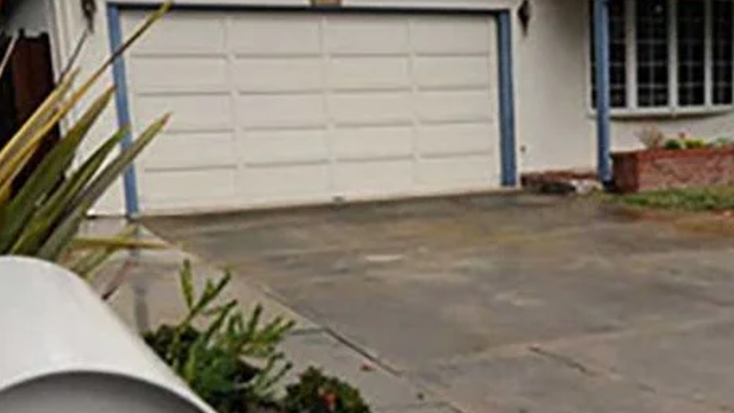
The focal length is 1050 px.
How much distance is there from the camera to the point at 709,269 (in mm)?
7360

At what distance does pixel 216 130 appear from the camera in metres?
12.0

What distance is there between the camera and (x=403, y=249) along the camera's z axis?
8800 millimetres

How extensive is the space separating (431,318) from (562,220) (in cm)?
419

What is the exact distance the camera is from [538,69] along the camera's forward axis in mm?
13216

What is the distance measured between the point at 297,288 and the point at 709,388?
343 centimetres

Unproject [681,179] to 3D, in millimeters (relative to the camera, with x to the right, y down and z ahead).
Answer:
(3686, -334, 11993)

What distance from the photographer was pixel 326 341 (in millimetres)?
5772

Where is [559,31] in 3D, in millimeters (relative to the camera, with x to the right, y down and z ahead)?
(2451, -2231, 13295)

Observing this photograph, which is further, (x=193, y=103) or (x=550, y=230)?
(x=193, y=103)

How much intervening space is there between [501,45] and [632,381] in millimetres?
8716

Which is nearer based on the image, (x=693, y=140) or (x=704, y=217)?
(x=704, y=217)

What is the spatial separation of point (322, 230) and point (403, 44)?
3.35 meters

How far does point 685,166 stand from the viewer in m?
12.0

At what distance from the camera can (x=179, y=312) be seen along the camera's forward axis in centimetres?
656

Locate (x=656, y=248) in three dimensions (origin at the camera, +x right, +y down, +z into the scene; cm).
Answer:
(235, 33, 834)

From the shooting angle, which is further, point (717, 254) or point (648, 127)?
point (648, 127)

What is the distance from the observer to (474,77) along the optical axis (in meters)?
12.9

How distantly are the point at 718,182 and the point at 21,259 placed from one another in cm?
1148

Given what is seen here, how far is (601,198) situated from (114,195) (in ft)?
17.3

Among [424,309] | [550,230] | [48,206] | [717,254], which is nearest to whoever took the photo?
[48,206]

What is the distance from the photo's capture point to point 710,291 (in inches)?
259

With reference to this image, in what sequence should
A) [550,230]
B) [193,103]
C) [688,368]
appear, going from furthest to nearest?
[193,103] > [550,230] > [688,368]
